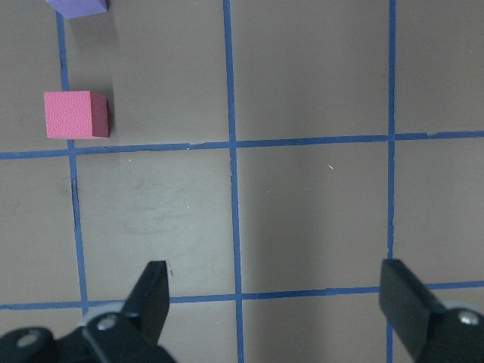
1. Fingertips: closer than 20 centimeters to the pink block?
No.
